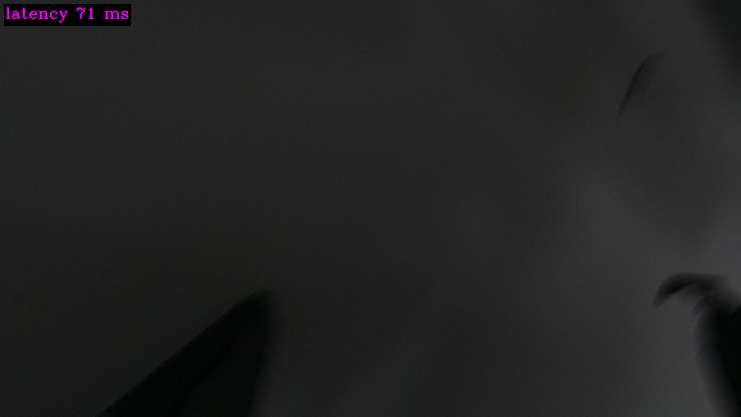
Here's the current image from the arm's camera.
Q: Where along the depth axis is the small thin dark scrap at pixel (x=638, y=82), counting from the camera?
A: About 0.181m.
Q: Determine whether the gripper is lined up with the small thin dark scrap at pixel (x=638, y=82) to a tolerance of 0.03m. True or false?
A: False
